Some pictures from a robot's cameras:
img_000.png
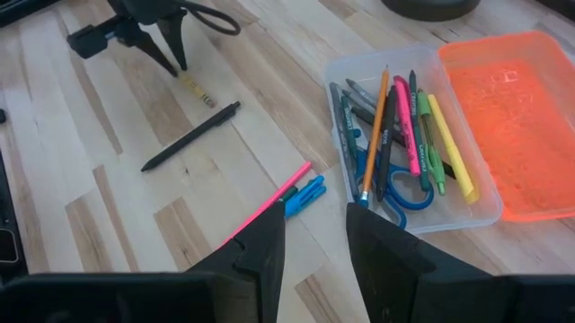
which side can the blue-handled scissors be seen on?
Right.
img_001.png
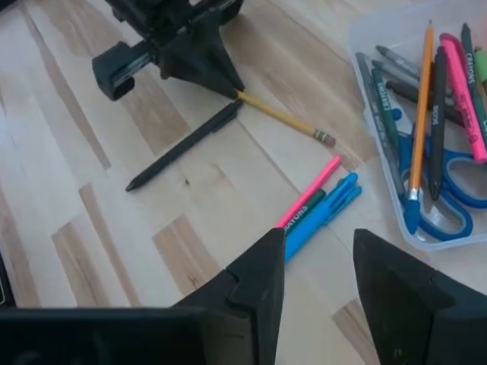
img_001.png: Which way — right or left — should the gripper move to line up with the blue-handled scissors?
Right.
